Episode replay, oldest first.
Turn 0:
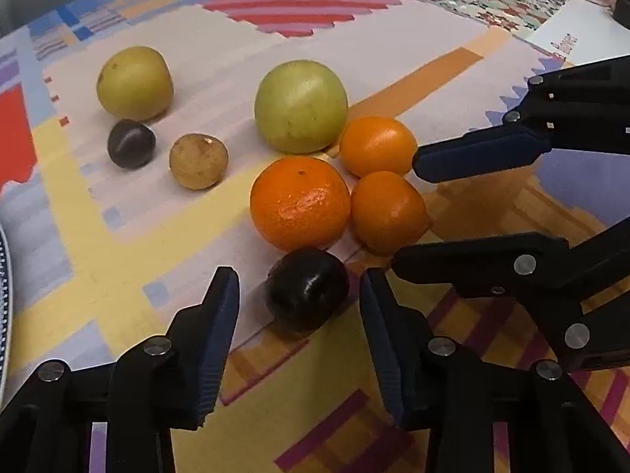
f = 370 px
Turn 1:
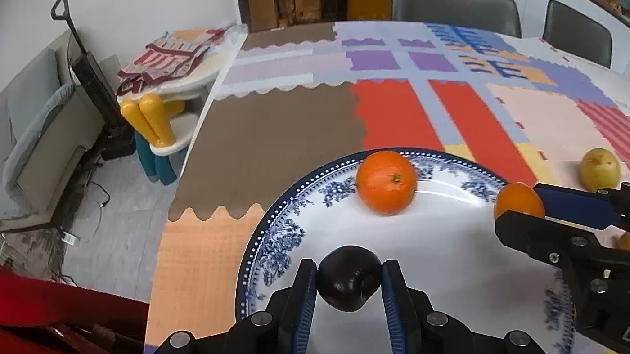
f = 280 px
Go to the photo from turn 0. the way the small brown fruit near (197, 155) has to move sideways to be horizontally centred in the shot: right.
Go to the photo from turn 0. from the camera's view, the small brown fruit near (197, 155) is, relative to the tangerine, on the left.
